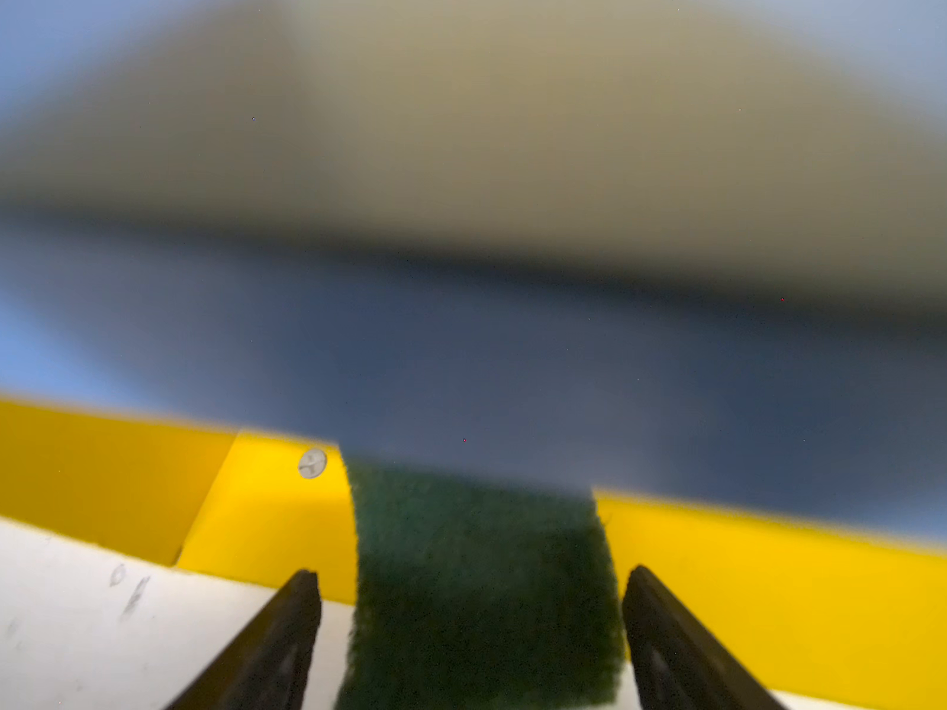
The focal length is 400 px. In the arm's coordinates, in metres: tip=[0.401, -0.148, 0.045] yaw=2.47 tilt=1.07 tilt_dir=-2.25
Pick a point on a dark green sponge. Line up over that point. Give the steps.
Dark green sponge: at (480, 583)
Spot straight below the gripper: (465, 582)
Error right in the image ≈ 0.004 m
Error up in the image ≈ 0.000 m
Image right, in the arm's axes = (cos(yaw), sin(yaw)) = (cos(2.47), sin(2.47)) = (-0.783, 0.622)
Image up, in the arm's axes = (-sin(yaw), cos(yaw)) = (-0.622, -0.783)
Move = error right · image right + error up · image up = 0.004 · (-0.783, 0.622) + 0.000 · (-0.622, -0.783) = (-0.003, 0.002) m
Target = tip + move = (0.401, -0.148) + (-0.003, 0.002) = (0.398, -0.146) m
Length of the move = √((-0.003)² + 0.002²) = 0.004 m
Lined up already (within 0.02 m)? 0.004 < 0.02, so yes
